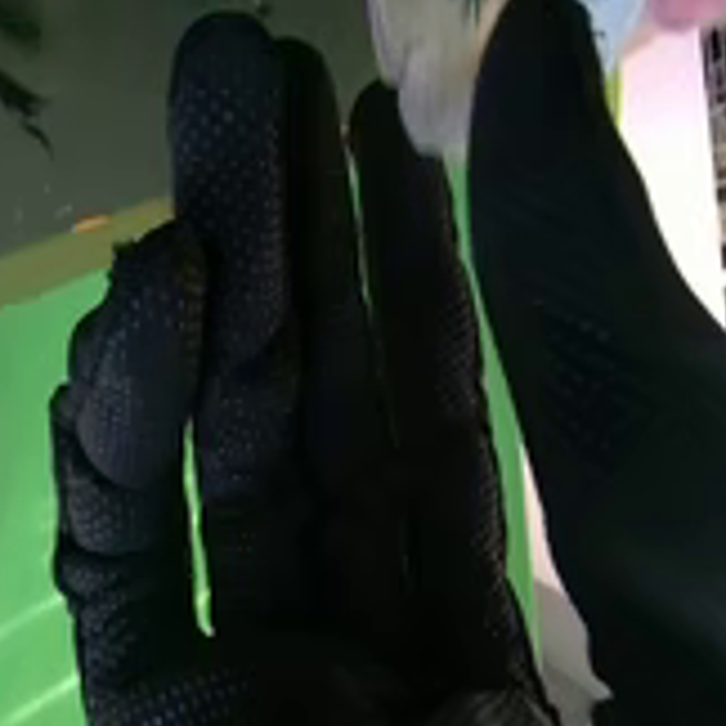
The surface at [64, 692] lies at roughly 1127 mm from the camera.
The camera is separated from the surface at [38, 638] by 1104 mm.
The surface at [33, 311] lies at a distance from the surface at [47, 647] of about 436 mm.
